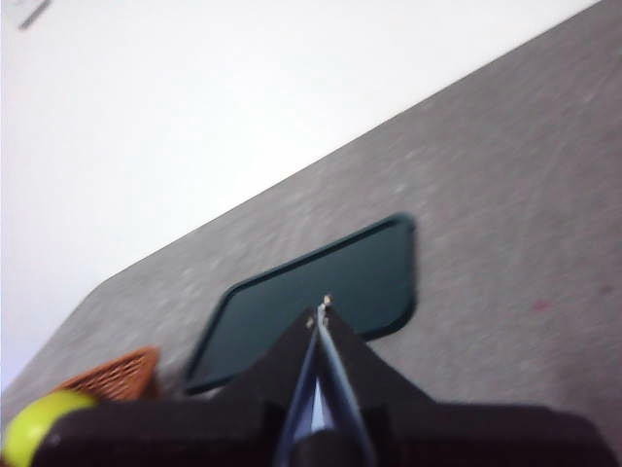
Looking down the gripper's axis, the fingertips are behind the green apple seen at (33,422) by 8.5 in.
To center on the green apple seen at (33,422), the arm must translate left.
